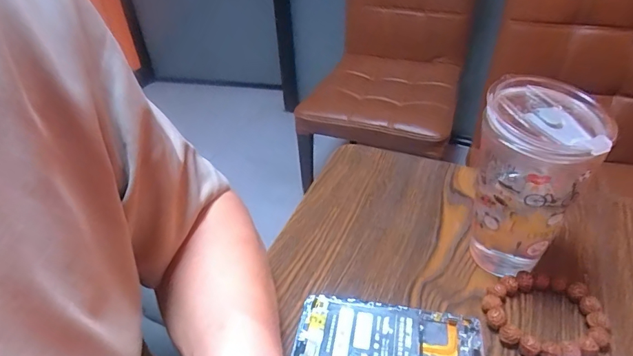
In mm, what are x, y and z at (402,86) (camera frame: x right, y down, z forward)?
(275, -292, 1383)

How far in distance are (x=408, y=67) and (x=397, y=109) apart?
23.6 cm

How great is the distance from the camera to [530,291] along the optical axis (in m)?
0.366

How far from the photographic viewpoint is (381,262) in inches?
15.83

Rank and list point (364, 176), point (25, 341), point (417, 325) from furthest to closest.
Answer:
point (364, 176) > point (417, 325) > point (25, 341)

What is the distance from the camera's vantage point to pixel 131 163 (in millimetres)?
266

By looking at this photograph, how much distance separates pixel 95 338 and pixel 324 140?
107.4cm

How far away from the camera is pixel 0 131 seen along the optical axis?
0.618 ft

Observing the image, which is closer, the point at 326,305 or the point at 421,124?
the point at 326,305

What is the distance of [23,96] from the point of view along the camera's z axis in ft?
0.646

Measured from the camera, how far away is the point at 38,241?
201mm

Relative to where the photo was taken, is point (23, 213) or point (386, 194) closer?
point (23, 213)

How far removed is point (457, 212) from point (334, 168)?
0.496 feet

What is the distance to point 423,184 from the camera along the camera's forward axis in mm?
486

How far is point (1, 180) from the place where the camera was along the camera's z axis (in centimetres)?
18.8

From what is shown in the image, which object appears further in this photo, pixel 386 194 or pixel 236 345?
pixel 386 194

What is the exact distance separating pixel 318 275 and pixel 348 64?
4.355 ft

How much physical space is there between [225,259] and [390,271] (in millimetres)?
159

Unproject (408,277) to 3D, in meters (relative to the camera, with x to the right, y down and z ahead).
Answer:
(0.082, 0.089, 0.386)

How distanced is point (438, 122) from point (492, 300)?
34.05 inches

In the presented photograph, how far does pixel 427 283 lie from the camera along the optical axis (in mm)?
380

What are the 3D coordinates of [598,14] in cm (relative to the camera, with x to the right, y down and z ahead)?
(60.8, -35.3, 94.1)

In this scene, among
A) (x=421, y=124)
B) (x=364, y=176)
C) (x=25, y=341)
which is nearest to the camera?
(x=25, y=341)
